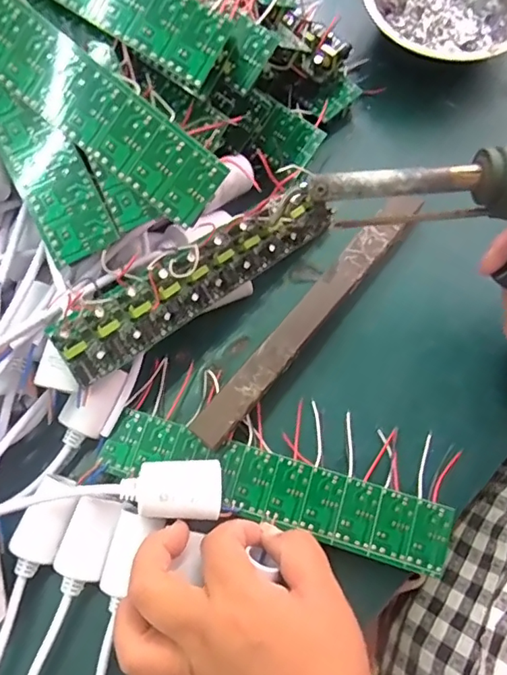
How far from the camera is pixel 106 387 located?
12.04 inches

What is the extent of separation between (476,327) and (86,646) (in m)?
0.30

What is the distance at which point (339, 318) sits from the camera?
34.3cm

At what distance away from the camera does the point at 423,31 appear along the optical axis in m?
0.40

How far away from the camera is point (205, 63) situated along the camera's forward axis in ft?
0.85

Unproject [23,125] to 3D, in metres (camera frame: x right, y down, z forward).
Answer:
(-0.123, -0.113, 0.276)

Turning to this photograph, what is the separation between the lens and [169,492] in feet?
0.90

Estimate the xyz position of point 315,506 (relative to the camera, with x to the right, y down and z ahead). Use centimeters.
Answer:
(3.6, 9.7, 29.8)

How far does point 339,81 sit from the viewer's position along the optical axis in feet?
1.27

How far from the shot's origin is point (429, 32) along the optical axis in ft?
1.29

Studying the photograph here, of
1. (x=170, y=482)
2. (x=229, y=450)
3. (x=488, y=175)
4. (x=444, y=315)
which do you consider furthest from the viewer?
(x=444, y=315)

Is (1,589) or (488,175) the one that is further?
(1,589)

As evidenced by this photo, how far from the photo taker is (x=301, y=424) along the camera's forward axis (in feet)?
1.06

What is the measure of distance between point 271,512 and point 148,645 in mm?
92

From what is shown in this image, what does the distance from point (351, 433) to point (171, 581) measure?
0.445 ft

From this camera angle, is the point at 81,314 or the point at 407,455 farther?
the point at 407,455

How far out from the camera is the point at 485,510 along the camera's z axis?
0.32 m

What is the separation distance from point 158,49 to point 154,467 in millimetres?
218

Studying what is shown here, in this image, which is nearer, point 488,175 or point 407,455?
point 488,175

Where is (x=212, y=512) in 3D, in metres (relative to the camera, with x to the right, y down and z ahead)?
(-0.022, 0.094, 0.279)

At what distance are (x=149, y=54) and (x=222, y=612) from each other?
272 millimetres

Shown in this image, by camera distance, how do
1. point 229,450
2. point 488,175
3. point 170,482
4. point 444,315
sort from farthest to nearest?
point 444,315 → point 229,450 → point 170,482 → point 488,175

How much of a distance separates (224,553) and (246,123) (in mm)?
263
